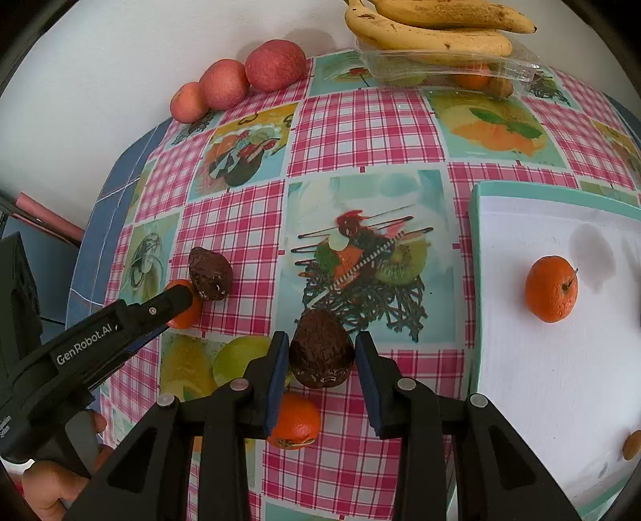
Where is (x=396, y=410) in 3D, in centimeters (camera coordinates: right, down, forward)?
(2.4, 4.3, 6.6)

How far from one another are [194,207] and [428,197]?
0.698 ft

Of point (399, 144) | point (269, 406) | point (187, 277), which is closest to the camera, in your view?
point (269, 406)

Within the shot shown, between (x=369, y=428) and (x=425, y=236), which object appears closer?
(x=369, y=428)

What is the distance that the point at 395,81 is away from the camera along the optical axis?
0.167 meters

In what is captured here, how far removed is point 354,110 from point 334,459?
0.898ft

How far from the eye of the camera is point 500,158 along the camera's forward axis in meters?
0.129

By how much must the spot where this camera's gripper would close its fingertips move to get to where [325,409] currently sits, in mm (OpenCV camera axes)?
(3, 45, 4)

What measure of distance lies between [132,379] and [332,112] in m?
0.345

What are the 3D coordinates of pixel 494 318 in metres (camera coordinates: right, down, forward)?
(0.099, 0.024, 0.112)

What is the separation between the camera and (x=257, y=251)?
0.179 m

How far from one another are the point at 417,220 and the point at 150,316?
0.173 meters

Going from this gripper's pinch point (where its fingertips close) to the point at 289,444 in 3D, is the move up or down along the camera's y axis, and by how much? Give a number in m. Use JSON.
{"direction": "down", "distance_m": 0.051}

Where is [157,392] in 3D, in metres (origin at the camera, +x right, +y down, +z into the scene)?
(-0.154, 0.112, 0.178)

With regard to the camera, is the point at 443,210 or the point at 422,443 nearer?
the point at 422,443

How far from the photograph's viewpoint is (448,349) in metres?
0.120

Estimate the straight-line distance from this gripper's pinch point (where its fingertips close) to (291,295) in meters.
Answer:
0.044

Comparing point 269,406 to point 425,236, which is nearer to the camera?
point 269,406

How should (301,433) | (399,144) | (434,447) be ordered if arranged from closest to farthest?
1. (434,447)
2. (301,433)
3. (399,144)

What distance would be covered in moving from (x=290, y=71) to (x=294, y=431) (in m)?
0.342

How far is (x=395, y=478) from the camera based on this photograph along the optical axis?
10.6 centimetres

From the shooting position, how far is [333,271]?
0.512 feet

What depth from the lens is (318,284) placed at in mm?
157

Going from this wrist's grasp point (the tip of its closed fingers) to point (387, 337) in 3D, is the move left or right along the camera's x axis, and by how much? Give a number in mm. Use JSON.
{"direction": "right", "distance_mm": 38}

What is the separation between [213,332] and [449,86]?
1.026 feet

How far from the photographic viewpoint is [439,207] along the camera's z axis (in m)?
0.142

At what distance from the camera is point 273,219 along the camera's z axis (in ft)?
0.592
